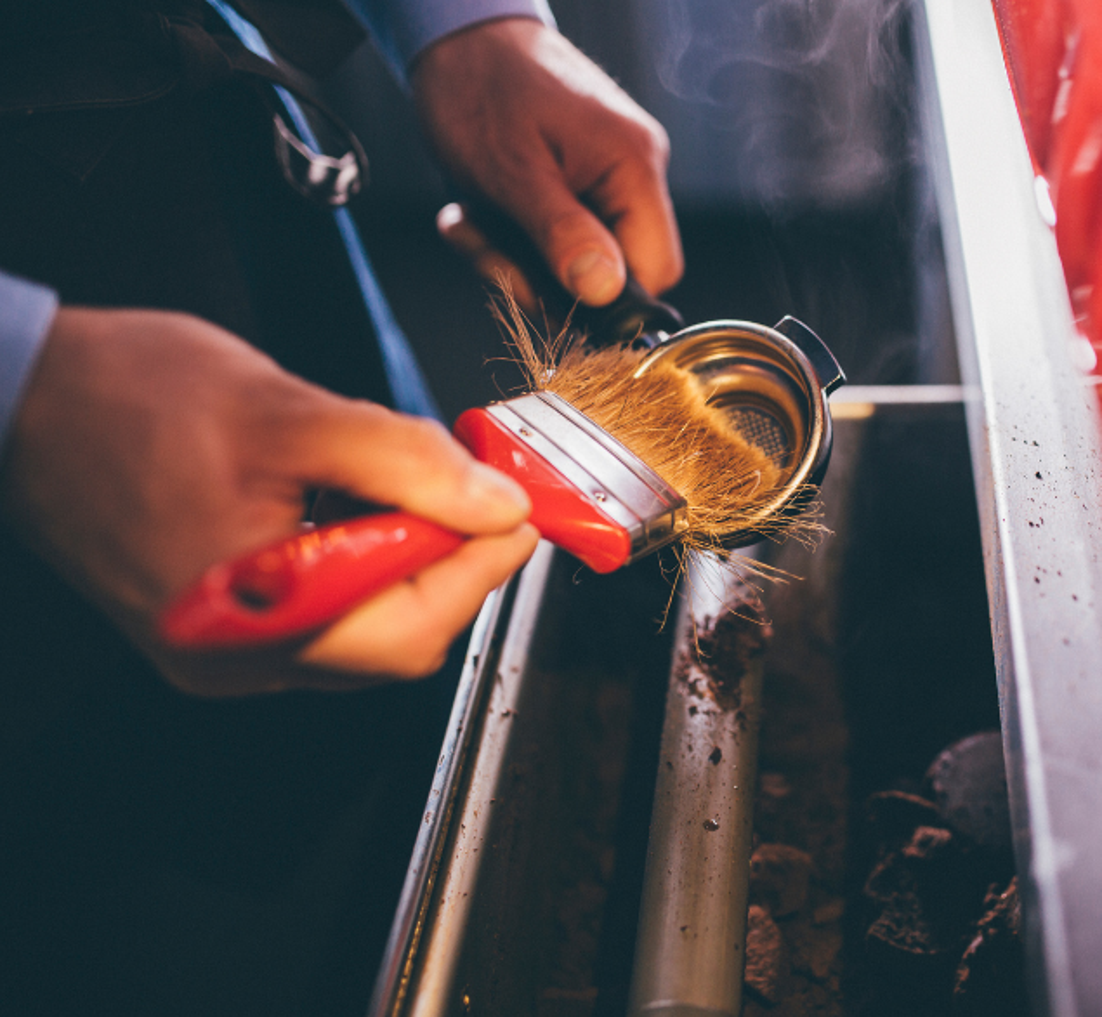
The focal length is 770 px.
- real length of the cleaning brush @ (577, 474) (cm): 21.0
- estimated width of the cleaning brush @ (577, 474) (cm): 8.0
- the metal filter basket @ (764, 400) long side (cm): 6.5
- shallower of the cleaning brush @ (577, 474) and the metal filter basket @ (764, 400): cleaning brush
